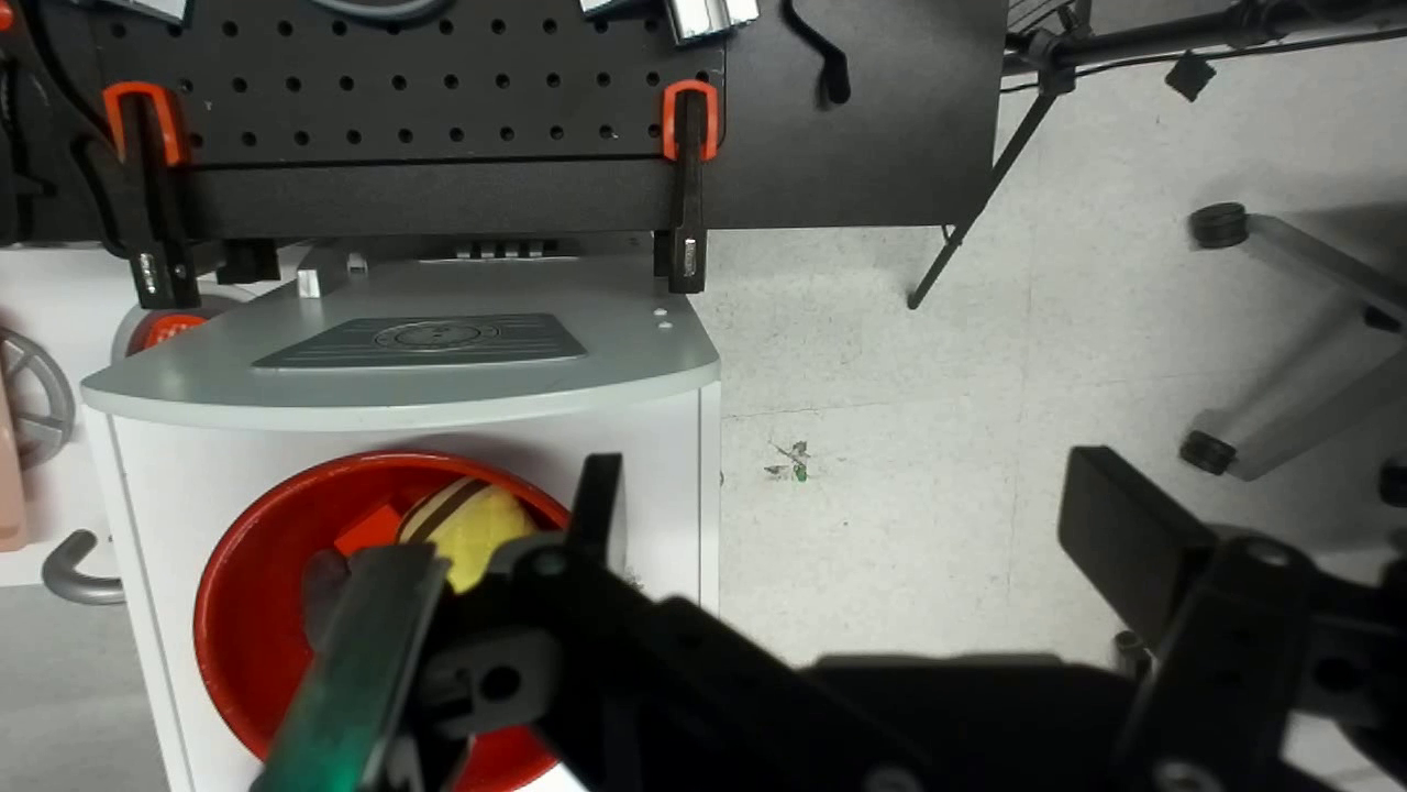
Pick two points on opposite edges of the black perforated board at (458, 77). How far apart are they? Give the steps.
True size ≈ 27.8 cm
Edge pixels: (158, 83), (723, 72)
Size in pixels = √((723 − 158)² + (83 − 72)²) = 565 px
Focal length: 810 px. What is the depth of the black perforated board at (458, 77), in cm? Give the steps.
Depth = focal length × true size ÷ size in pixels = 810 × 27.8 ÷ 565 = 39.9 cm
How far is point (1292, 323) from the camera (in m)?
1.27
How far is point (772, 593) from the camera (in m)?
1.33
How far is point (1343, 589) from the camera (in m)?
0.12
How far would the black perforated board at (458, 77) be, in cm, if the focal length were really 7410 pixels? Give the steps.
Depth = focal length × true size ÷ size in pixels = 7410 × 27.8 ÷ 565 = 364.6 cm
